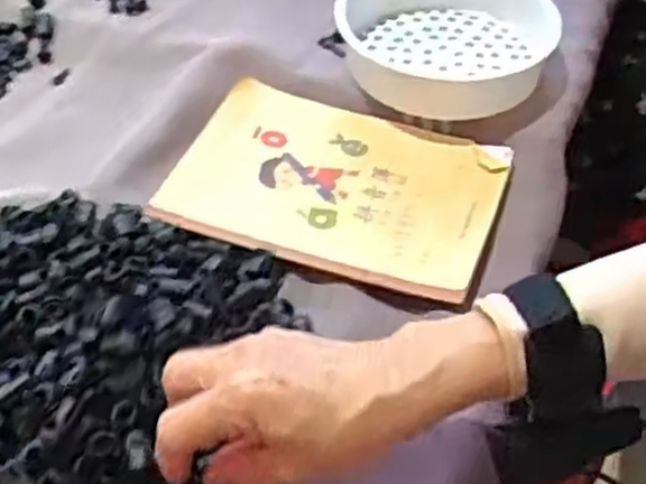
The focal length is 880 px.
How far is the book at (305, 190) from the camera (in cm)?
58.8
